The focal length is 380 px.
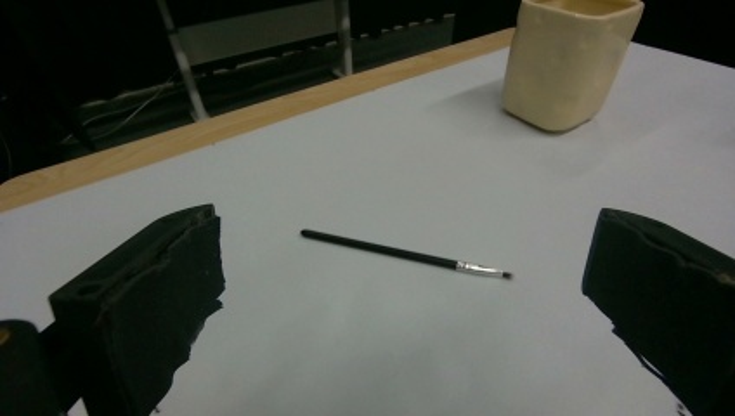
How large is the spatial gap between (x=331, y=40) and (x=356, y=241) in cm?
220.8

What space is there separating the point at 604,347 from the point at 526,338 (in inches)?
1.67

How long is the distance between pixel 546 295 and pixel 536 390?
6.4 centimetres

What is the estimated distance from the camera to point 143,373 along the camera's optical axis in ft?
0.206

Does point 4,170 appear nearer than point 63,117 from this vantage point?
Yes

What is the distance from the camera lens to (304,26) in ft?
5.584

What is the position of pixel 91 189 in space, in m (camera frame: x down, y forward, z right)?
(-0.017, 0.331, -0.245)

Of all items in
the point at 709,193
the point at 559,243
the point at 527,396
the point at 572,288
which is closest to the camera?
the point at 527,396

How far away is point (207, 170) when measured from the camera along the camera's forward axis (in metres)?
0.347

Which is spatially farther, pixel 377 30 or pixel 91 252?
pixel 377 30

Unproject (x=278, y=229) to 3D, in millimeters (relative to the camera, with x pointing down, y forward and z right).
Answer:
(16, 287, -68)

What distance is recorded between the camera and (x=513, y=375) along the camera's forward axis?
7.89 inches

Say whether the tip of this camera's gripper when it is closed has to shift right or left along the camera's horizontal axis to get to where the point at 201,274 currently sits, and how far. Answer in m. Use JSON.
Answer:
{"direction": "left", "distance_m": 0.045}

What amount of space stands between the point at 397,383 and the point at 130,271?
0.168 meters

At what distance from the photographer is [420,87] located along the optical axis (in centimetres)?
46.4

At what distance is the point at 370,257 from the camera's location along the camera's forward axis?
0.868ft

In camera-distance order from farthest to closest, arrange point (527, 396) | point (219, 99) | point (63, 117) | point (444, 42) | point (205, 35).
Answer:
point (444, 42)
point (219, 99)
point (205, 35)
point (63, 117)
point (527, 396)

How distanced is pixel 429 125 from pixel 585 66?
5.81 inches

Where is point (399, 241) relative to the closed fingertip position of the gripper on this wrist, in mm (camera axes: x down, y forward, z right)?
(17, 161, 14)

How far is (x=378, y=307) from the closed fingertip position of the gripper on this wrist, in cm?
13.2

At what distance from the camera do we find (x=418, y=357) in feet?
0.686

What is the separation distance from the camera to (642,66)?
1.620ft

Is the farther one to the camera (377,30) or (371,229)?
(377,30)

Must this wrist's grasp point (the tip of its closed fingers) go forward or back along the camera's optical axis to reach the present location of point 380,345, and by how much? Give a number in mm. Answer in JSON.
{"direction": "forward", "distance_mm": 101}

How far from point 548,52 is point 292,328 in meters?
0.315

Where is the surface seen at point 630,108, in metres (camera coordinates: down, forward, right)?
(-0.111, 0.412, 0.290)

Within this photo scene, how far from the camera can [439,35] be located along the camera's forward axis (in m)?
2.406
